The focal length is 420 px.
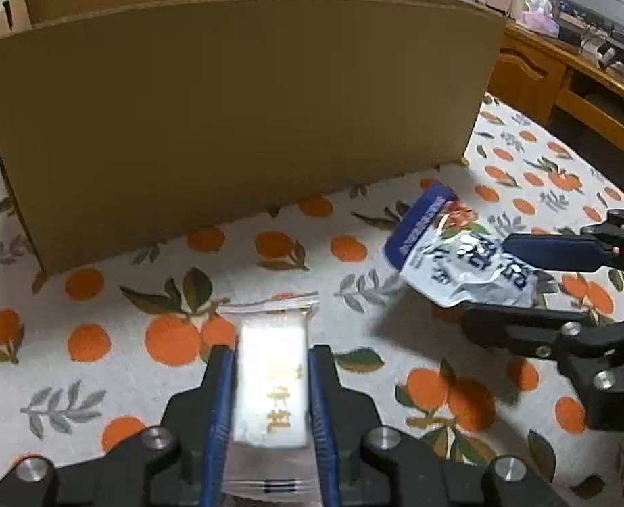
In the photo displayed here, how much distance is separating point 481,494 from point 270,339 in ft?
0.246

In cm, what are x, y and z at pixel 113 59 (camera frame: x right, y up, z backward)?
(-7.3, 7.3, -13.0)

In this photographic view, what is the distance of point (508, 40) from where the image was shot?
1222 mm

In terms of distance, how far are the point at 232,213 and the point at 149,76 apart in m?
0.097

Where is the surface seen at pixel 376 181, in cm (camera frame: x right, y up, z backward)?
(4.4, 4.9, -27.8)

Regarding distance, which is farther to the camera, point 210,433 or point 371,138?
point 371,138

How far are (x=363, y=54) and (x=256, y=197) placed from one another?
3.82 inches

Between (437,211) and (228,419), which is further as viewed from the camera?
(437,211)

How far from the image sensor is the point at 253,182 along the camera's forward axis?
21.8cm

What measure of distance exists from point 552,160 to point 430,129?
18.3cm

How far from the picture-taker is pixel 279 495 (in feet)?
0.346

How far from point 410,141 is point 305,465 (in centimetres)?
21.8

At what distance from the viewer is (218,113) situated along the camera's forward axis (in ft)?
0.575

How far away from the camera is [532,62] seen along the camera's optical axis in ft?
3.845

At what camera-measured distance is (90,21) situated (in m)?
0.115

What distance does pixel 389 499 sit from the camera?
6.8 centimetres

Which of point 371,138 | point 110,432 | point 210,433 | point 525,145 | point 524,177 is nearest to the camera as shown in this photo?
point 210,433

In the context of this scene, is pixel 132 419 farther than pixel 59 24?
Yes

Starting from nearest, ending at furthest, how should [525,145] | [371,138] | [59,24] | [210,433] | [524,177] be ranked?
1. [210,433]
2. [59,24]
3. [371,138]
4. [524,177]
5. [525,145]

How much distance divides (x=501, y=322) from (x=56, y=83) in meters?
0.193

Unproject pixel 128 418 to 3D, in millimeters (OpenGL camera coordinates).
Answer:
(-70, -64, -140)

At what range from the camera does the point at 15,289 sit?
0.564 feet

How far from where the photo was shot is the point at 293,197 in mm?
244
